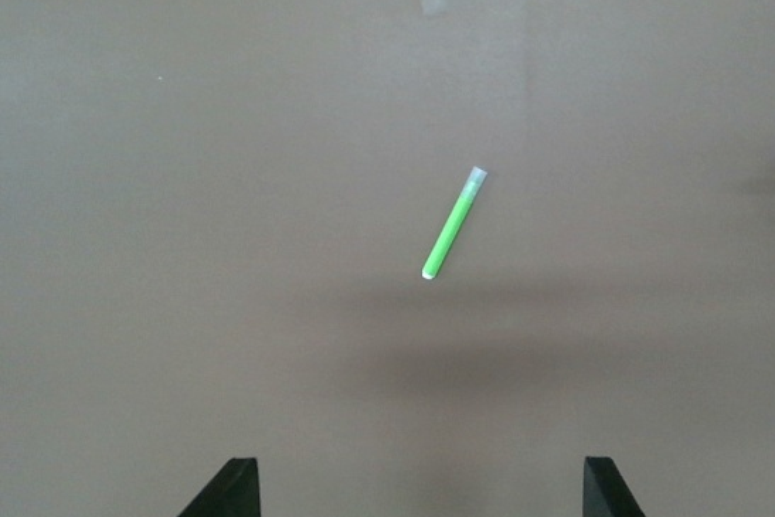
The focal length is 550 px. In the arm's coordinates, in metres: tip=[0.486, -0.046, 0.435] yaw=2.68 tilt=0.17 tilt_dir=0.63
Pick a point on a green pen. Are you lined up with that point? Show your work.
Green pen: at (454, 223)
Spot straight below the gripper: (479, 221)
Offset right in the picture ≈ -0.027 m
Offset up in the picture ≈ 0.000 m
Picture right, in the arm's axes = (cos(yaw), sin(yaw)) = (cos(2.68), sin(2.68)) = (-0.895, 0.445)
Picture up, in the arm's axes = (-sin(yaw), cos(yaw)) = (-0.445, -0.895)
Move = offset right · picture right + offset up · picture up = -0.027 · (-0.895, 0.445) + 0.000 · (-0.445, -0.895) = (0.024, -0.012) m
New position = tip + move = (0.486, -0.046) + (0.024, -0.012) = (0.510, -0.058) m
Length of the move = √(0.024² + (-0.012)²) = 0.027 m
Lined up (within 0.02 m)? 0.027 ≥ 0.02, so no
